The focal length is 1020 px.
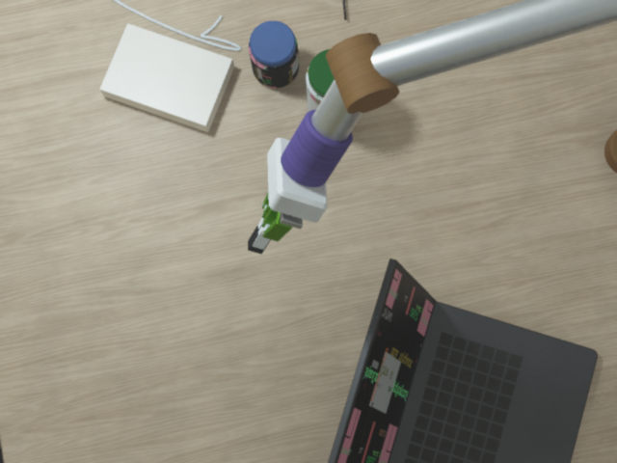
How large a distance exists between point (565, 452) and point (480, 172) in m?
0.392

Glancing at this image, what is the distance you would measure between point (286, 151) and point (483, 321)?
1.506ft

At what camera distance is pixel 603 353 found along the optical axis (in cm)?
135.7

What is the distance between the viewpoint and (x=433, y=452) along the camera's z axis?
1.322 meters

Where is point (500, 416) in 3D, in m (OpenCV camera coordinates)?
(0.251, 0.241, 1.330)

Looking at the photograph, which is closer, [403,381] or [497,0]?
[403,381]

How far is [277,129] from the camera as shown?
56.25 inches

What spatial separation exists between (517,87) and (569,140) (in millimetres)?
104

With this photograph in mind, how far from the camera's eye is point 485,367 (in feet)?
4.406

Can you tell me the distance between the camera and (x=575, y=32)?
89.6 centimetres

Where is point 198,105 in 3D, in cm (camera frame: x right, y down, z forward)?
(-15.2, -17.4, 140.6)

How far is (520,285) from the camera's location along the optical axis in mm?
1378

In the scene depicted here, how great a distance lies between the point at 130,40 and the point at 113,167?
0.180 metres

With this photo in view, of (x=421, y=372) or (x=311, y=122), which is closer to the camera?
(x=311, y=122)

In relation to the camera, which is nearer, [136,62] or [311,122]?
[311,122]

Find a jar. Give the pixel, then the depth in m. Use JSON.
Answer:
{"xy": [274, 54], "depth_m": 1.352}

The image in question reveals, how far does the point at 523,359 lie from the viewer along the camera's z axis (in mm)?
1345

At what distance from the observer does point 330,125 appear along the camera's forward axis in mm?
989
